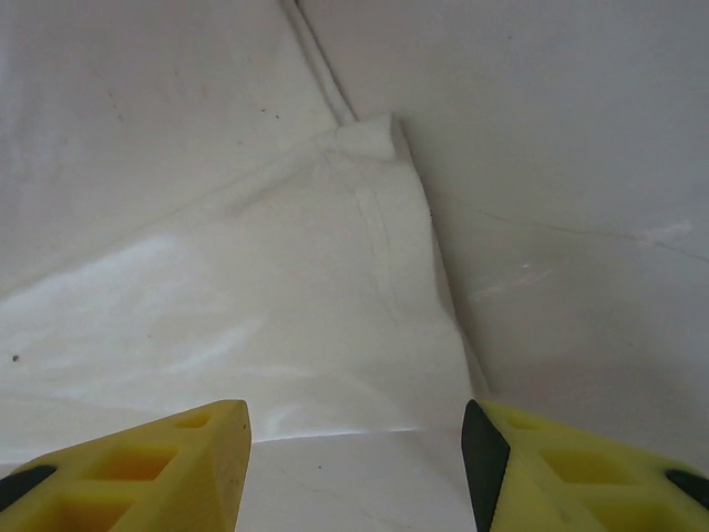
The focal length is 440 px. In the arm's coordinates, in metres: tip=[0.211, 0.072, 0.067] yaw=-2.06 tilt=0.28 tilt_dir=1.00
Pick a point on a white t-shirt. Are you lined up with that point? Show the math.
White t-shirt: at (310, 287)
Where the gripper would land: (405, 299)
Error right in the image: about -0.033 m
Error up in the image: about 0.000 m
Image right, in the arm's axes = (cos(yaw), sin(yaw)) = (cos(-2.06), sin(-2.06)) = (-0.470, -0.883)
Image up, in the arm's axes = (-sin(yaw), cos(yaw)) = (0.883, -0.470)
Move = error right * image right + error up * image up = -0.033 * (-0.470, -0.883) + 0.000 * (0.883, -0.470) = (0.016, 0.029) m
Goal = tip + move = (0.211, 0.072) + (0.016, 0.029) = (0.227, 0.101) m
Length of the move = sqrt(0.016^2 + 0.029^2) = 0.033 m
Lined up (within 0.02 m)? 0.033 >= 0.02, so no
